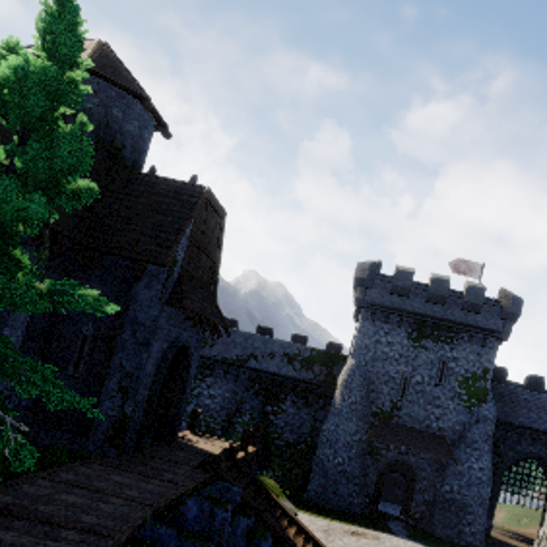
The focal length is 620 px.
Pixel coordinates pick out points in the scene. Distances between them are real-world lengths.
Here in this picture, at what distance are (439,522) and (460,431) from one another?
20.2 ft

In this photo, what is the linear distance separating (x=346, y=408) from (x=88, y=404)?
112 ft

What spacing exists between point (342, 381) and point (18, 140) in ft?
114

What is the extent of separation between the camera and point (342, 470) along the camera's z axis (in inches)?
1621

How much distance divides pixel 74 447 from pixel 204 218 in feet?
28.1

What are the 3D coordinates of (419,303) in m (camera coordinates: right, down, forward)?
(10.45, 2.21, 43.14)

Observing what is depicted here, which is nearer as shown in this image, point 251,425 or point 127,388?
point 127,388

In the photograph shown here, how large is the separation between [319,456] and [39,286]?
35.1m

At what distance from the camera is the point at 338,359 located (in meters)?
46.2

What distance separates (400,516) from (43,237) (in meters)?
36.6

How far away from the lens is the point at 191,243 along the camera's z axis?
21.1 metres

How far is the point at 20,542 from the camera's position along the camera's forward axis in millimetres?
9997

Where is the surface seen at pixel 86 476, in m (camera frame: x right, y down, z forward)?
(-4.50, 4.97, 15.37)

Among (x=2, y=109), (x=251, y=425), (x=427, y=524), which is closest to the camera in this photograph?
(x=2, y=109)

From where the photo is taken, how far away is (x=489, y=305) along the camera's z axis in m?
42.5

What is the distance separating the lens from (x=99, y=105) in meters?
21.8

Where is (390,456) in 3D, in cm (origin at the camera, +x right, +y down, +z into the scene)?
(817, 1268, 4187)

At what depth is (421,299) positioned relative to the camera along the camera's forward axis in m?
43.2

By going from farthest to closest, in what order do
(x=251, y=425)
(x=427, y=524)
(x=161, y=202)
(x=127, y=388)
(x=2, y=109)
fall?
1. (x=251, y=425)
2. (x=427, y=524)
3. (x=161, y=202)
4. (x=127, y=388)
5. (x=2, y=109)

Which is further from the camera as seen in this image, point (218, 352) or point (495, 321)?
point (218, 352)

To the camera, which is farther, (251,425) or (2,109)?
(251,425)

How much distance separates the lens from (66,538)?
34.9 ft

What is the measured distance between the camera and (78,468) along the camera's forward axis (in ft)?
52.5
